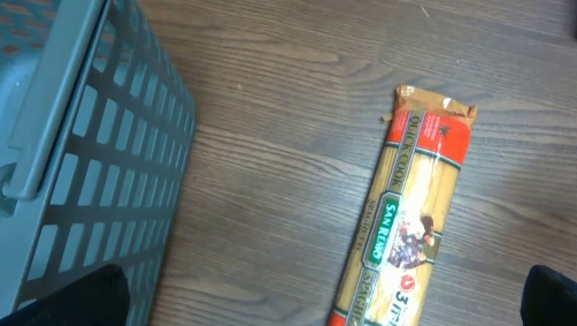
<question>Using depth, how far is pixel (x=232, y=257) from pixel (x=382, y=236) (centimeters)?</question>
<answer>approximately 16.3 cm</answer>
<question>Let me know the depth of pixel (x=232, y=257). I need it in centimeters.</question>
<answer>approximately 41.6 cm</answer>
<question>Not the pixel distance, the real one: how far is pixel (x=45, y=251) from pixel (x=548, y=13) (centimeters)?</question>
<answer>approximately 54.6 cm</answer>
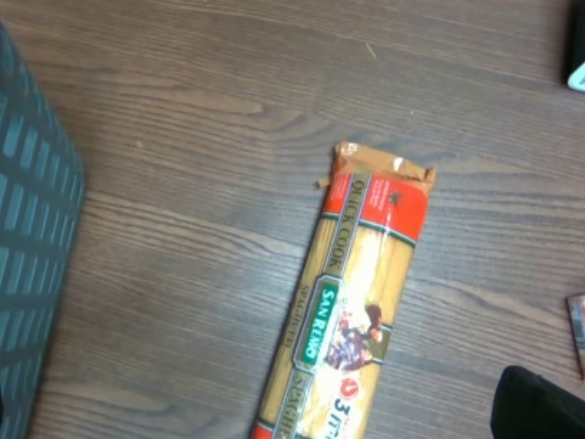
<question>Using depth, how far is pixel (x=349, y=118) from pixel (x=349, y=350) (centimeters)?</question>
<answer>approximately 21.5 cm</answer>
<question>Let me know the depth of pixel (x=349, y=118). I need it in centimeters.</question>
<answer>approximately 45.5 cm</answer>
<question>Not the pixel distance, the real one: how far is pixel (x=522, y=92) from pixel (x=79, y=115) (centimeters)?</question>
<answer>approximately 42.8 cm</answer>
